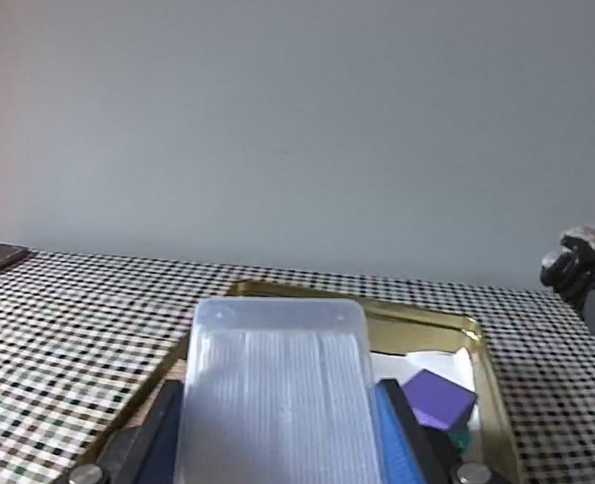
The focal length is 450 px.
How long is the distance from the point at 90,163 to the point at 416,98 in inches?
15.98

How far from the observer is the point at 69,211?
0.536 m

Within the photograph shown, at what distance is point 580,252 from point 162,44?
48.7 cm

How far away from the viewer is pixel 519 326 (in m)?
0.420

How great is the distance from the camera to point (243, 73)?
47.9 cm

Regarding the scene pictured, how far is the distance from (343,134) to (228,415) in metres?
0.429

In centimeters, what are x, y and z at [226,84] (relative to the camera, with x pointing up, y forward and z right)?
(18.3, 48.3, -8.0)

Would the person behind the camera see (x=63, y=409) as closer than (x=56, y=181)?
Yes

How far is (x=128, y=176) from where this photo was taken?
0.520 metres

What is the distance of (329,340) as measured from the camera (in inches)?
4.87

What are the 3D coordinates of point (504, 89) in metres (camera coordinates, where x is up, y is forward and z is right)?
(0.184, 0.463, 0.245)

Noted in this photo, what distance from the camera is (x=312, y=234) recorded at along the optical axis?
52.9 cm

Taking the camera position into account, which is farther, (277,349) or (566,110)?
(566,110)

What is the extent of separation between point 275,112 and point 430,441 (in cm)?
45.1

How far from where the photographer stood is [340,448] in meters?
0.098

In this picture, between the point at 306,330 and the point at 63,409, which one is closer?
the point at 306,330

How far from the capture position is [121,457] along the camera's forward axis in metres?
0.075

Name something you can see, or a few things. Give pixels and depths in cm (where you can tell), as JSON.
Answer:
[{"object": "gold tray", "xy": [494, 406]}, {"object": "purple block", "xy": [437, 398], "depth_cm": 21.3}, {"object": "clear ribbed plastic box", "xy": [281, 478]}]
